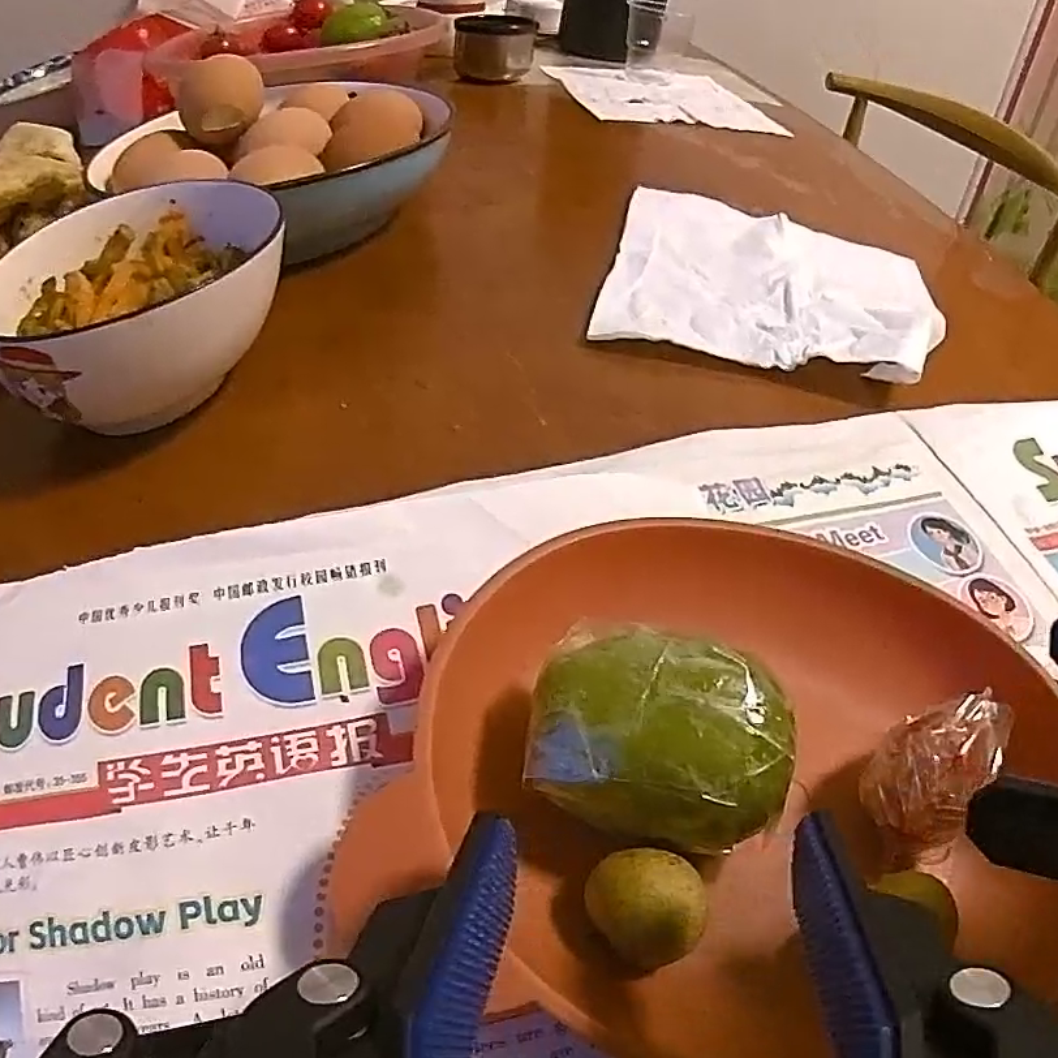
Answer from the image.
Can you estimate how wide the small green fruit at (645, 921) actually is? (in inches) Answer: 0.9
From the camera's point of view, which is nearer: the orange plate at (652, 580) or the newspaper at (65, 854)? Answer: newspaper
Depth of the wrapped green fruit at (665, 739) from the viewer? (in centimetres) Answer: 14.5
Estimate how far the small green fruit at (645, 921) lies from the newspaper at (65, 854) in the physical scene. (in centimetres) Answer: 12.9
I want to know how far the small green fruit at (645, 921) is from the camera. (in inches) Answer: 5.6
